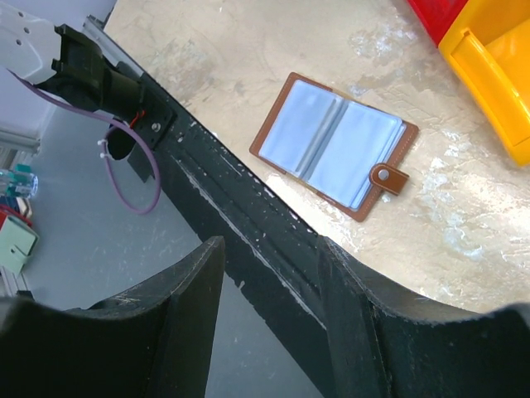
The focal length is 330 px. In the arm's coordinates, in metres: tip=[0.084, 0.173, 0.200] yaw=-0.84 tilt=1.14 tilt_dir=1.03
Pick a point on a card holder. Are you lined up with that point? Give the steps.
Card holder: at (320, 137)
Spot straight below the gripper: (381, 251)
Gap right in the image ~ -0.050 m
Gap up in the image ~ 0.117 m
Image right, in the arm's axes = (cos(yaw), sin(yaw)) = (cos(-0.84), sin(-0.84)) = (0.667, -0.745)
Image up, in the arm's axes = (-sin(yaw), cos(yaw)) = (0.745, 0.667)
Move = gap right * image right + gap up * image up = -0.050 * (0.667, -0.745) + 0.117 * (0.745, 0.667) = (0.054, 0.115) m
New position = tip + move = (0.084, 0.173) + (0.054, 0.115) = (0.138, 0.288) m
Distance to move = sqrt(0.054**2 + 0.115**2) = 0.127 m
Lined up (within 0.02 m)? 0.127 >= 0.02, so no
